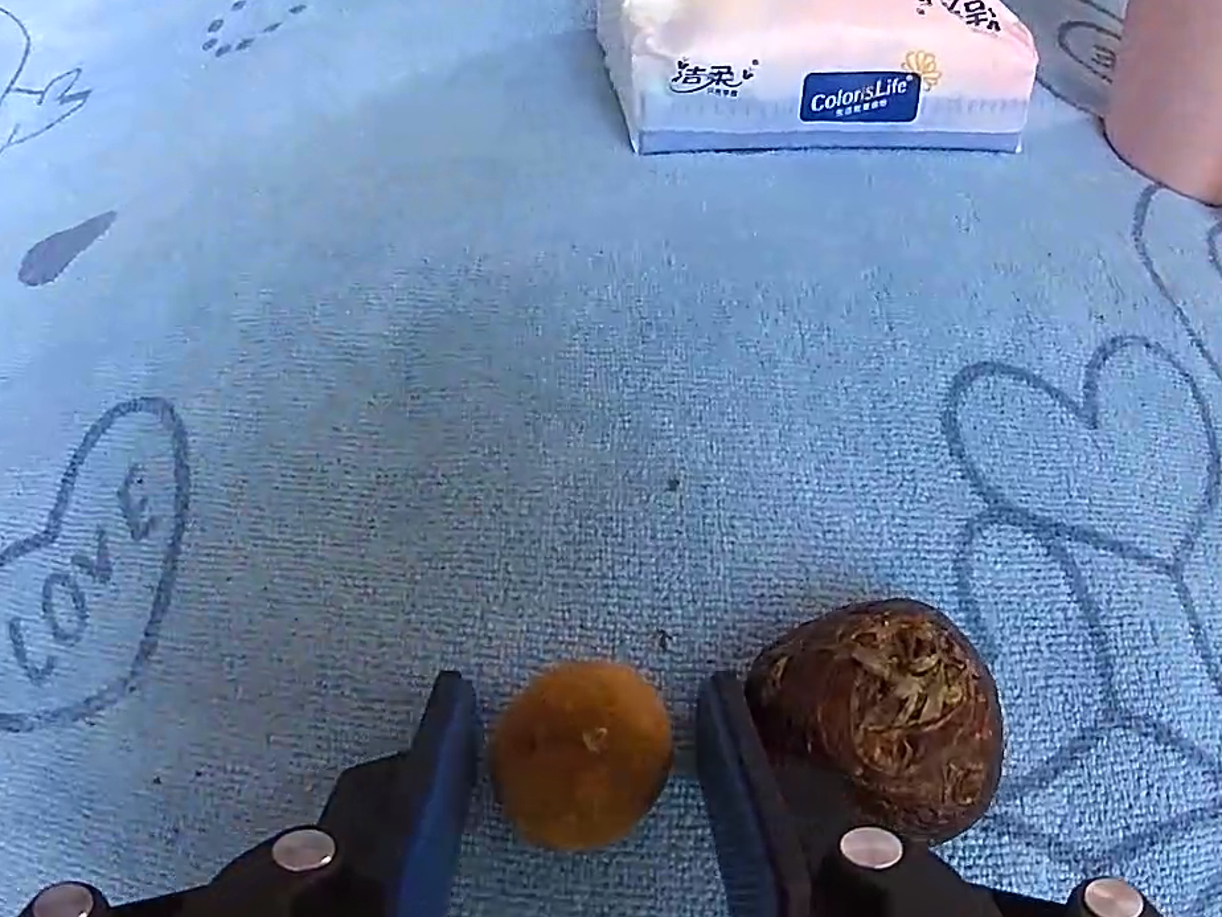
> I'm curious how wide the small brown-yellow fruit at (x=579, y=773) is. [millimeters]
25 mm.
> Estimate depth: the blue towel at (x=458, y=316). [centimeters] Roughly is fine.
18 cm.
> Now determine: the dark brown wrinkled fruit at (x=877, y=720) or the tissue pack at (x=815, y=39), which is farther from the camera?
The tissue pack.
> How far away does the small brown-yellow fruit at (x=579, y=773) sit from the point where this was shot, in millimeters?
104 mm.
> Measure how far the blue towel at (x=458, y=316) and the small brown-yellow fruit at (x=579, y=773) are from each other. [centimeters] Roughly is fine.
11 cm.
